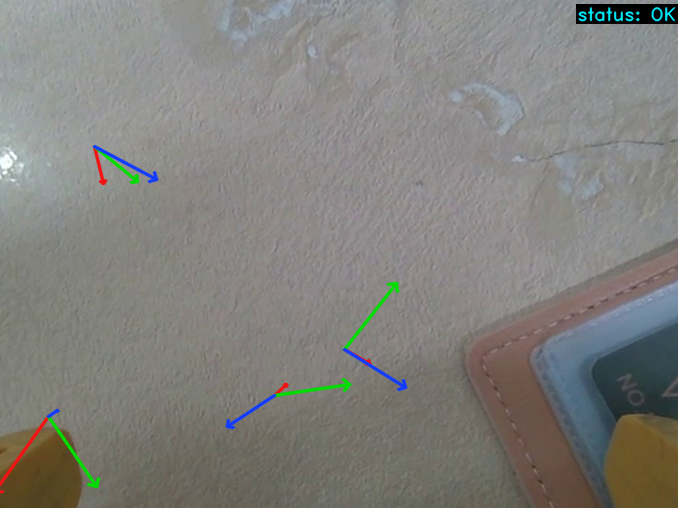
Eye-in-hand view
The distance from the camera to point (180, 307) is 114 millimetres.
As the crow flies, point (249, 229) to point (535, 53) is 71 millimetres.
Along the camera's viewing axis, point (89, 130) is 123 millimetres out.
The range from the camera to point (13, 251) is 120 millimetres.
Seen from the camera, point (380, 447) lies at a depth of 104 millimetres.
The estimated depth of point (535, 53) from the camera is 113 millimetres.
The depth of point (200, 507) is 106 millimetres.
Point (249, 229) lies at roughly 114 millimetres from the camera.
